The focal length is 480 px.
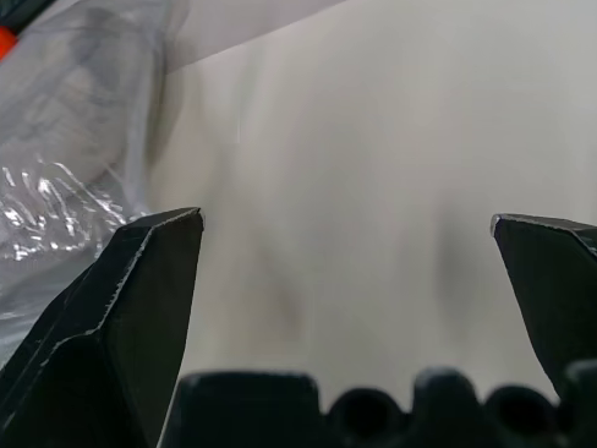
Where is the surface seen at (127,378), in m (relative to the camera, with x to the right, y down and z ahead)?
(-0.022, 0.020, 0.063)

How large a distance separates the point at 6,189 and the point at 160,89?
0.12 m

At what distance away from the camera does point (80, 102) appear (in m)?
0.29

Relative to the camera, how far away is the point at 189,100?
0.31 meters

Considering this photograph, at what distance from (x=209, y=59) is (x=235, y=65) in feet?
0.10

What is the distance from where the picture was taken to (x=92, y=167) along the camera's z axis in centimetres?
26.9

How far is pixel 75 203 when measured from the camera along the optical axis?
260mm

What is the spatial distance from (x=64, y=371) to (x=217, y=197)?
19.6 cm

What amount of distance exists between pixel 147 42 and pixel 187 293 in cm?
28.4

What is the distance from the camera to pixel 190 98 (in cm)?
31.0

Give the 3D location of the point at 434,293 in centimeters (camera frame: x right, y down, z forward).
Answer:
(4.6, 2.3, 16.1)

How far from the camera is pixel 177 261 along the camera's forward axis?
87mm

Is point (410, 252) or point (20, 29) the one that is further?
point (20, 29)

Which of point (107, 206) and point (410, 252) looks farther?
point (107, 206)

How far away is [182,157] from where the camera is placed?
0.28 meters

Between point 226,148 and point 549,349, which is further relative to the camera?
point 226,148

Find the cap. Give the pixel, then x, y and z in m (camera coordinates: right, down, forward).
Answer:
(92, 92), at (-0.125, -0.080, 0.294)

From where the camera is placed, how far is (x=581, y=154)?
15.8 cm
